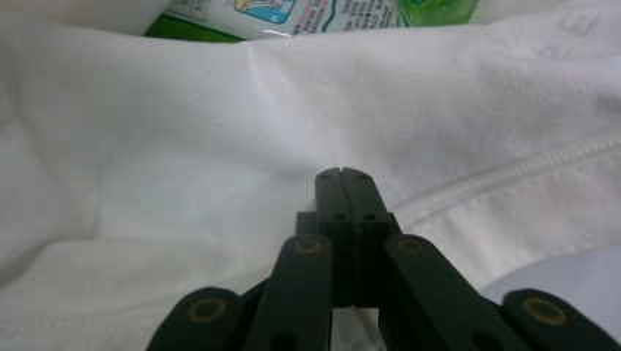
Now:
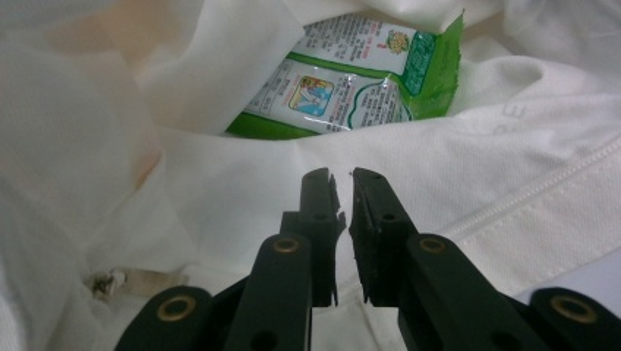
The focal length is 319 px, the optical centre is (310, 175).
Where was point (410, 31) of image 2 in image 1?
out of view
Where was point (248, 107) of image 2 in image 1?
[172, 7]
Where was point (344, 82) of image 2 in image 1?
out of view
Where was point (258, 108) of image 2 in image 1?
[188, 10]
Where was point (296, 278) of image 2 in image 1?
on the gripper
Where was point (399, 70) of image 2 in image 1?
out of view
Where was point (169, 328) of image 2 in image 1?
on the gripper
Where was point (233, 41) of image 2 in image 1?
out of view
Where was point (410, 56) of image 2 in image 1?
out of view
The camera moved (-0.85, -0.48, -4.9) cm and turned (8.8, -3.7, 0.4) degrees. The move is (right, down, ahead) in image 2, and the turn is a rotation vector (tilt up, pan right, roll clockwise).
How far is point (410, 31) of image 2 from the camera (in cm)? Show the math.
In image 1: out of view, so can't triangulate
Depth ≈ 20.1 cm
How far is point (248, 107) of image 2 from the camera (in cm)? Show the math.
In image 1: (172, 7)
Lens distortion: small
Without the rotation = (172, 7) rotated by (-8.8, 3.7, -0.4) degrees = (203, 69)
Shift in x = 203 − 248 = -45 px
Pixels from centre = 203 − 310 = -107 px
Depth = (focal length × move right − pixels from centre × move ahead) ÷ shift = (319 × (-0.85) − (-107) × (-4.9)) ÷ (-45) = (-271.15 − 524.3) ÷ (-45) = -795.45 ÷ (-45) = 17.7 cm
